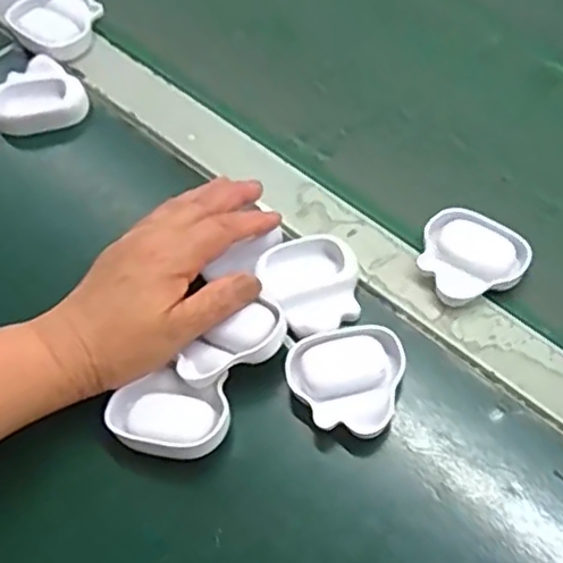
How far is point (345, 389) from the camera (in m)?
0.381
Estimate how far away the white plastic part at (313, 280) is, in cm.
41.3
